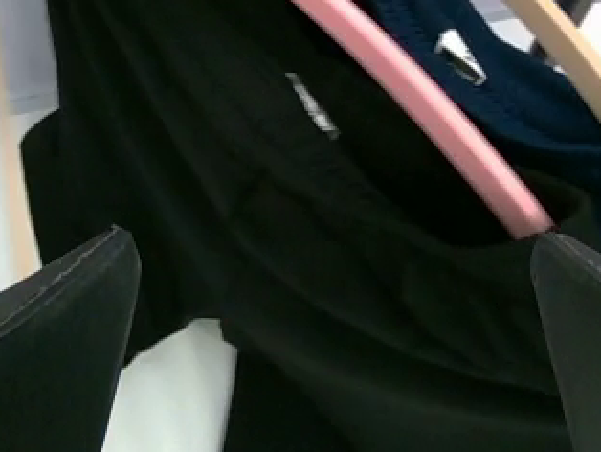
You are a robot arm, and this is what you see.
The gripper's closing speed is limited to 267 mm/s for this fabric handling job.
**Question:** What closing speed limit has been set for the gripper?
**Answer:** The gripper's closing speed is limited to 267 mm/s.

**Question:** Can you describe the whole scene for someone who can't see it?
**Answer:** Dark cloth hangs in loose folds across most of the view, with a navy piece at the upper right and a pink bar running diagonally near the top. Dark gripper fingers show at the lower left and right edges, and pale surfaces are visible behind the cloth.

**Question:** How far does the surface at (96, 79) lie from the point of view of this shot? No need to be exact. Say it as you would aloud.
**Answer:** Four hundred seventy-two millimetres

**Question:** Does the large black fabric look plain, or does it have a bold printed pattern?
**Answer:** The black fabric looks plain, with soft folds and no bold print.

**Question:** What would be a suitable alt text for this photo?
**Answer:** A close-up from between two gripper fingers of draped dark fabric crossed by a pink bar.

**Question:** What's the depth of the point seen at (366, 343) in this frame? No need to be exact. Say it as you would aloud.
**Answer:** Three hundred seventy-seven millimetres

